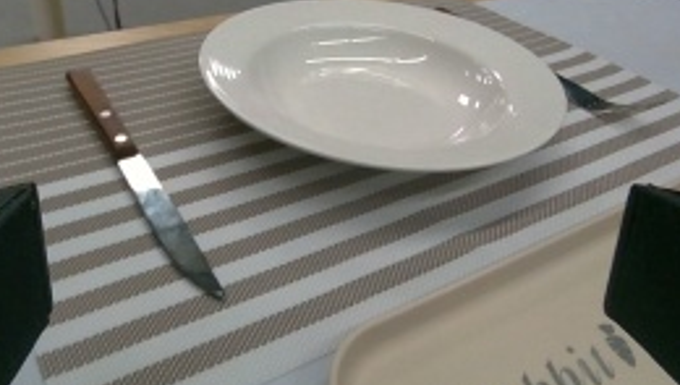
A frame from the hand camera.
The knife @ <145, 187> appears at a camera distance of 0.273 m.
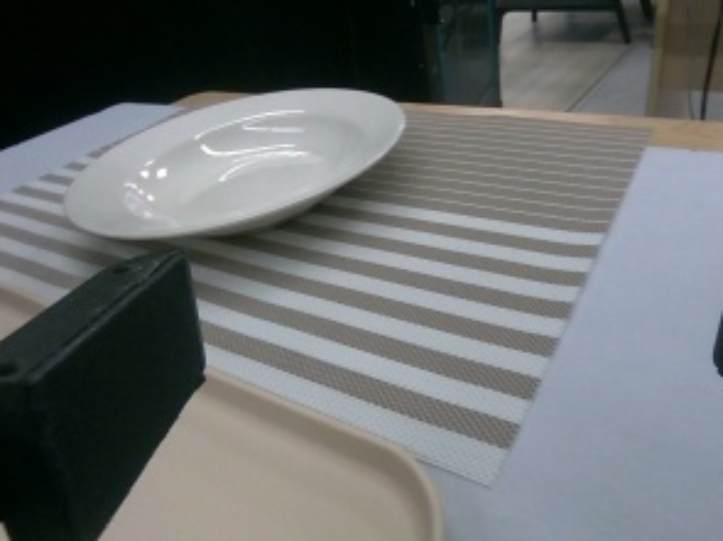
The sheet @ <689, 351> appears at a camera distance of 0.187 m.
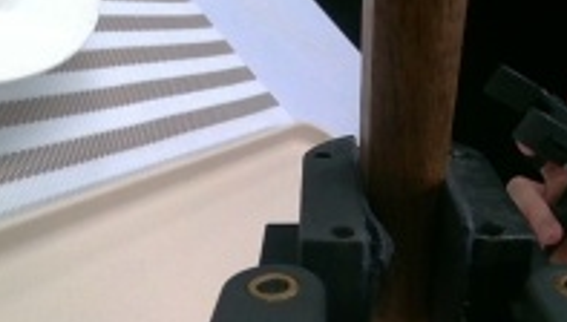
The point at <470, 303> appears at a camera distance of 0.077 m.
